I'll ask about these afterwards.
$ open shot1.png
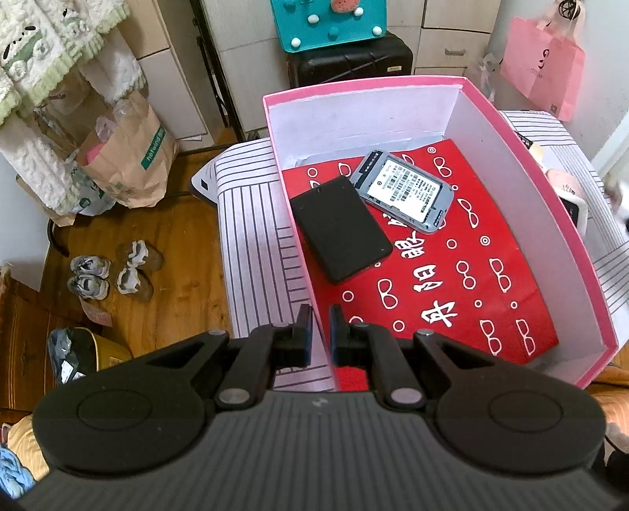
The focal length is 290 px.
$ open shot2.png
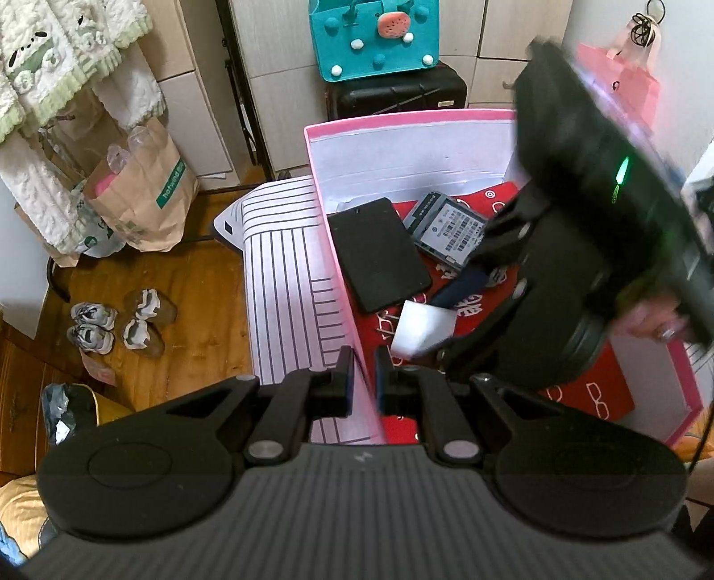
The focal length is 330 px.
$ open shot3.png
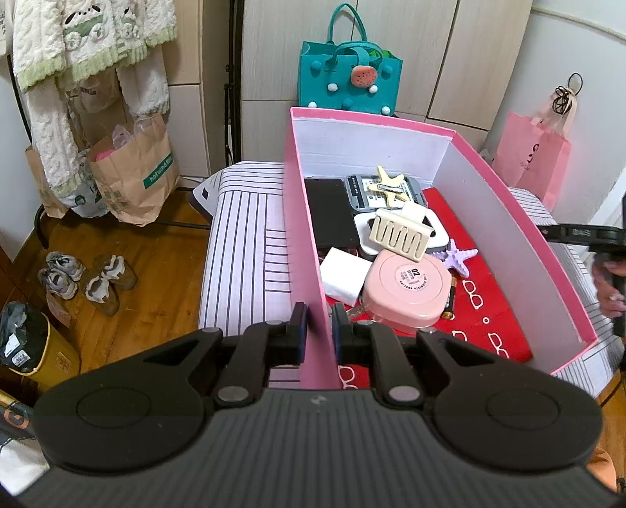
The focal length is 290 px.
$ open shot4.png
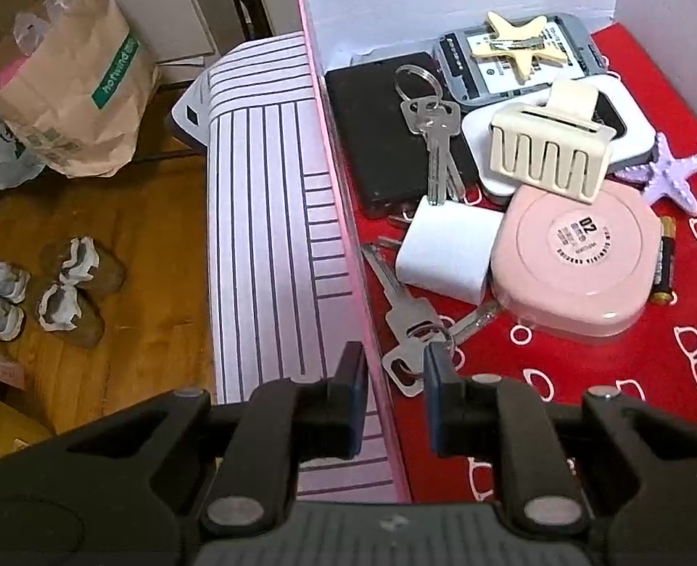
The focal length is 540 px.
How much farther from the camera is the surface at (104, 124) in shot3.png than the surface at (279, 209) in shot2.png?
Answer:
58.8 cm
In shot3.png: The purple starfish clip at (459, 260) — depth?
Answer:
26.6 cm
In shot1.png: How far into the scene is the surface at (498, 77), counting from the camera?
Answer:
86.3 cm
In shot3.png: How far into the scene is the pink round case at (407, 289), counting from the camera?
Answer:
23.1 cm
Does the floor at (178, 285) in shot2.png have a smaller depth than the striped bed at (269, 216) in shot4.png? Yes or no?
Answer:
no
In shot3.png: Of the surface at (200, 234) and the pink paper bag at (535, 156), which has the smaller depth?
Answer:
the pink paper bag at (535, 156)
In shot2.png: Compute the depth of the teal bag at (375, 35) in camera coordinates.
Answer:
61.5 cm
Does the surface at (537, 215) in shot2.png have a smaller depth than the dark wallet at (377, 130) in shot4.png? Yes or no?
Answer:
yes
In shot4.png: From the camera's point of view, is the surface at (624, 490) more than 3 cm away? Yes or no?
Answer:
yes
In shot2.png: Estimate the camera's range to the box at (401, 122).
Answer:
24.6 cm
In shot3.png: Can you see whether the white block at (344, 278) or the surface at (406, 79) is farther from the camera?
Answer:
the surface at (406, 79)
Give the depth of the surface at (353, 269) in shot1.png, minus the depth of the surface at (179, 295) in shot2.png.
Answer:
-78.7 cm
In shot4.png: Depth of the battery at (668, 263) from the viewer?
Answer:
21.5 cm
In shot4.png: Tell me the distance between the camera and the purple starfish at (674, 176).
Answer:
22.7 cm
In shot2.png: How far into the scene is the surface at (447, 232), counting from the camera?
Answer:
28.4 cm
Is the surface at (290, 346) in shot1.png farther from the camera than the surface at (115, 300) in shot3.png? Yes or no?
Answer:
no
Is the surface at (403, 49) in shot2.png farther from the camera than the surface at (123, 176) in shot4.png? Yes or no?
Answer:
no
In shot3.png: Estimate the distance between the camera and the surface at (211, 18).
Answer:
80.1 cm
